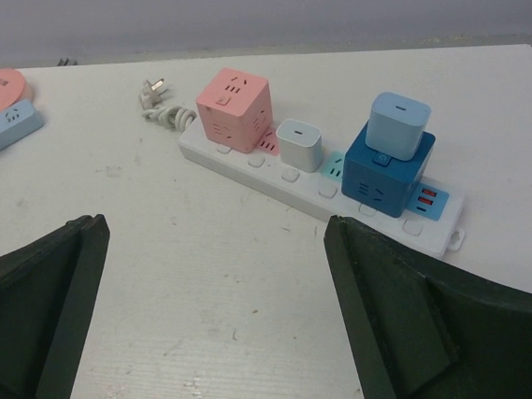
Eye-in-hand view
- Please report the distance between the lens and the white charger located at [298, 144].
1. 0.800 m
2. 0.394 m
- 2
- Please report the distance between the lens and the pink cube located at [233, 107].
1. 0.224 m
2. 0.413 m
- 2
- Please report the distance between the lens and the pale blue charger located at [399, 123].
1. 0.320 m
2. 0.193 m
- 1
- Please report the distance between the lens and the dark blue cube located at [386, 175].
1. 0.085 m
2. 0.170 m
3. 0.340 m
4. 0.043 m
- 3
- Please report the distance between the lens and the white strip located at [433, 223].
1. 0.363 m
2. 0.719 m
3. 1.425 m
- 1
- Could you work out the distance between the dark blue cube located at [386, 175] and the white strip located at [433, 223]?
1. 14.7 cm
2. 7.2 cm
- 2
